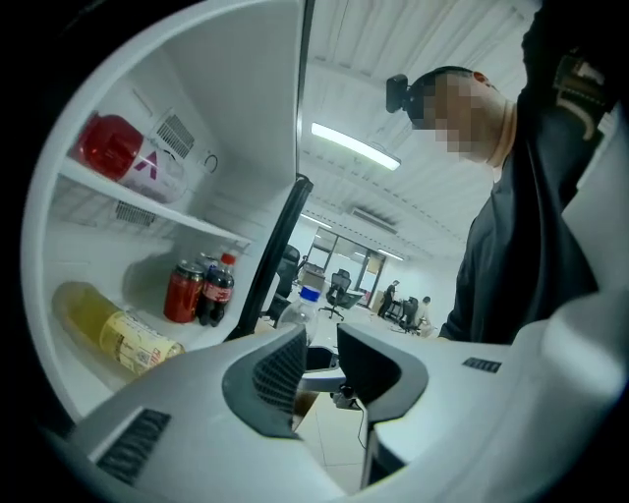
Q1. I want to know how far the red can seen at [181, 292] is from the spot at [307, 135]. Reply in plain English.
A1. The 3D distance between the red can seen at [181, 292] and the spot at [307, 135] comes to 2.92 m.

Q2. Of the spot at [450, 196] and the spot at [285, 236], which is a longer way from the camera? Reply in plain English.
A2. Of the spot at [450, 196] and the spot at [285, 236], the camera is farther from the spot at [450, 196].

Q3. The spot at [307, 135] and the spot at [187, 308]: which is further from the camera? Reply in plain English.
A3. Out of the spot at [307, 135] and the spot at [187, 308], the one further from the camera is the spot at [307, 135].

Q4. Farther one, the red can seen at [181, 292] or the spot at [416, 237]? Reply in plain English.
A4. When the red can seen at [181, 292] and the spot at [416, 237] are compared by camera distance, the farther is the spot at [416, 237].

